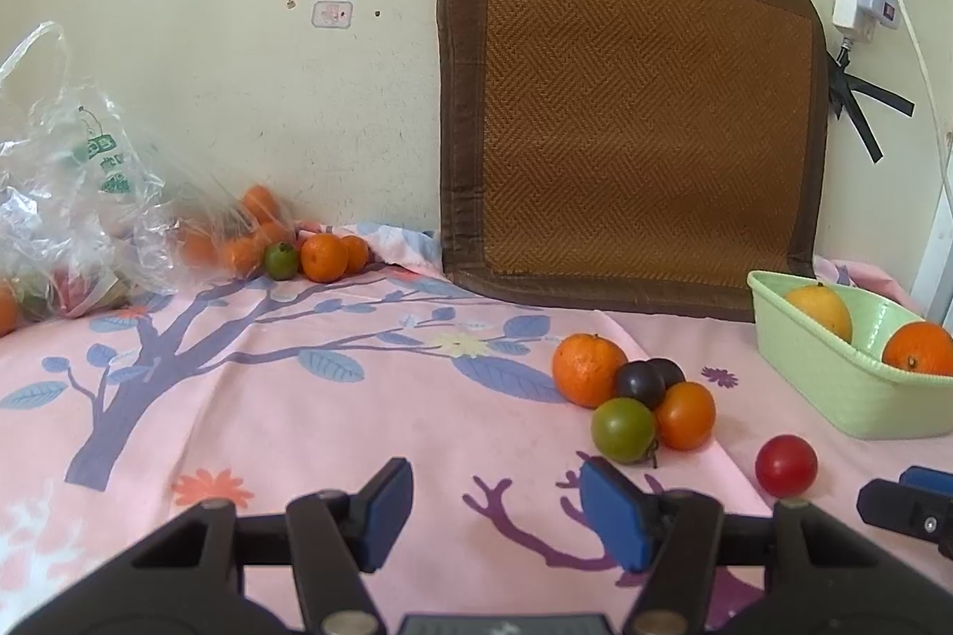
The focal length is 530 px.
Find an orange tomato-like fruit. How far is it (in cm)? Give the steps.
Position in the image: (587, 360)
Edges: (573, 403), (598, 336)
Size in the image = sqrt((598 - 573)^2 + (403 - 336)^2) = 72 px
Actual size: about 3.5 cm
Depth = focal length * actual size / size in the image = 530 * 3.5 / 72 = 25.8 cm
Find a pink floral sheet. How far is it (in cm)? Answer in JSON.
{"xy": [71, 436], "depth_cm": 17.4}
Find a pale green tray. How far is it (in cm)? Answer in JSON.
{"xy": [876, 401], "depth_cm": 23.5}
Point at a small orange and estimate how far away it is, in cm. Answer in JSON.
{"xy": [325, 255], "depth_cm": 37.1}
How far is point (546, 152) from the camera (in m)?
0.424
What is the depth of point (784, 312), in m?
0.303
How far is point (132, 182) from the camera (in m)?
0.294
